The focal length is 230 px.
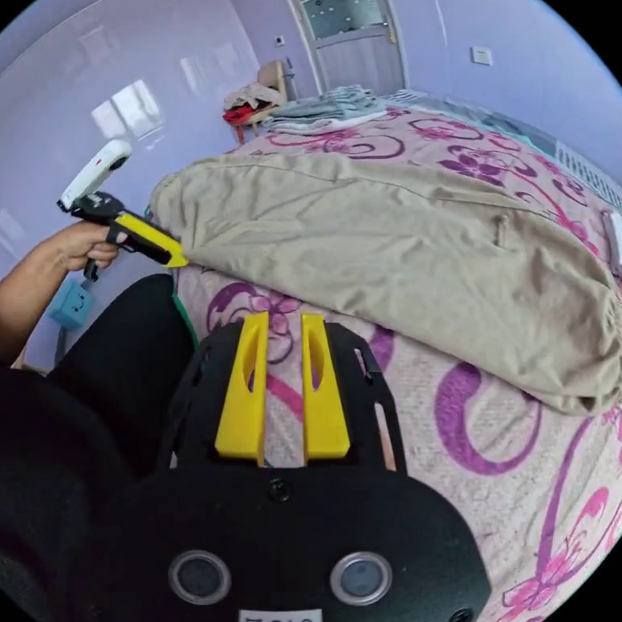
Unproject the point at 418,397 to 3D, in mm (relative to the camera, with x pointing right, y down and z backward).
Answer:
(94, 73, -177)

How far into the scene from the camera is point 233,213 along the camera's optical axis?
37.2 cm

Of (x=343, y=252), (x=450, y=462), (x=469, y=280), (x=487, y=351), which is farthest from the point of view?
(x=343, y=252)

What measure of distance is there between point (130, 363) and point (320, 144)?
26.27 inches

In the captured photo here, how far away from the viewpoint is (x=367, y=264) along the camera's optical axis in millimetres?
252

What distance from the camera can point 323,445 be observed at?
6.0 cm

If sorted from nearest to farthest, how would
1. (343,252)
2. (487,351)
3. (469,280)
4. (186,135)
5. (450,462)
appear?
(450,462), (487,351), (469,280), (343,252), (186,135)

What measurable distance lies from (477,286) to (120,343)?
489 millimetres

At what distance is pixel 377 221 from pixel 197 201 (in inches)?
14.50

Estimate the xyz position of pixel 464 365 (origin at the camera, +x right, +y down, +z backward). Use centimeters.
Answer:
(14.6, 5.0, -18.5)

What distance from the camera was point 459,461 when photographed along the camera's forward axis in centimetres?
13.7

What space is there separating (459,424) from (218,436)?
19.2cm

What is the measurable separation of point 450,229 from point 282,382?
0.28 metres

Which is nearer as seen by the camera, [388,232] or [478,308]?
[478,308]

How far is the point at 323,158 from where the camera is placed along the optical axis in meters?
0.39

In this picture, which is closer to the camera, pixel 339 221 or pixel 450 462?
pixel 450 462

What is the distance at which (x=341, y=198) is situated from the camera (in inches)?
13.01

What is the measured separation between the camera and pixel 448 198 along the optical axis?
0.28 meters

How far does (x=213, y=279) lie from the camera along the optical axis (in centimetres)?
32.6

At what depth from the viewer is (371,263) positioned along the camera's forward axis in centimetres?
25.2

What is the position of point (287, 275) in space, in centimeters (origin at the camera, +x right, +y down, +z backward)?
(-2.7, -4.2, -26.4)

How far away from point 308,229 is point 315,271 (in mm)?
85

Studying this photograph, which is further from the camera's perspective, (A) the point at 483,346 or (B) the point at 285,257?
(B) the point at 285,257
